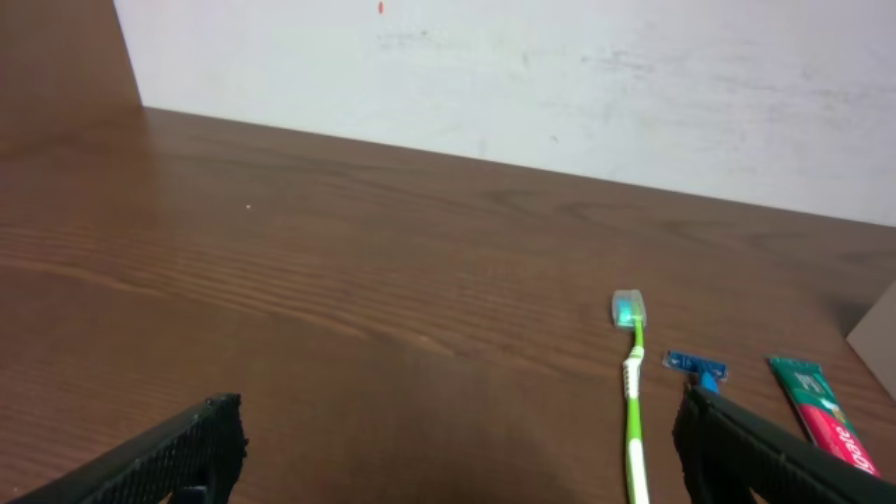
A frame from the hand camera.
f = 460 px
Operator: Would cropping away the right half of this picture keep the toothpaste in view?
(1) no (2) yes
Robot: 1
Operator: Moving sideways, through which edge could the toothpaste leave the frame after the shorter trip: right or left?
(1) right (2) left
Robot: 1
